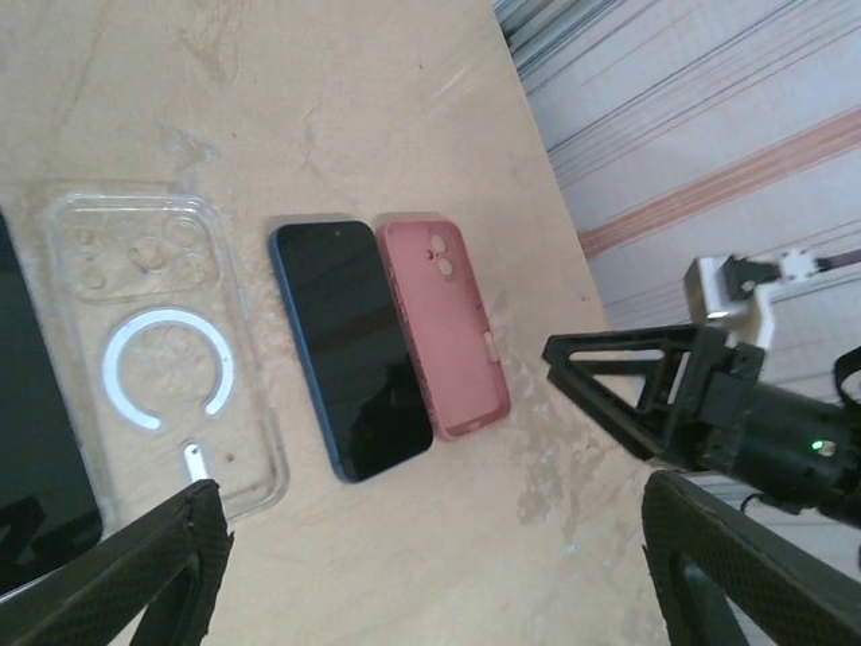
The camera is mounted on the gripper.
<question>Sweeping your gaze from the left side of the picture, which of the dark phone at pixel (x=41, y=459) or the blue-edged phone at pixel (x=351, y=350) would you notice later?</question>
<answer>The blue-edged phone</answer>
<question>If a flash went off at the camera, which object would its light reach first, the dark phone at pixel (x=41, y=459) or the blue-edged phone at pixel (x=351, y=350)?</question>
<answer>The dark phone</answer>
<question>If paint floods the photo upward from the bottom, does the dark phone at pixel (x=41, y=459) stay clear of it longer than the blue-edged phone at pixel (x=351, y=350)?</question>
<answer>No</answer>
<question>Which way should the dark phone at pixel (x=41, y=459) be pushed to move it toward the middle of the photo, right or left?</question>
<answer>Right</answer>
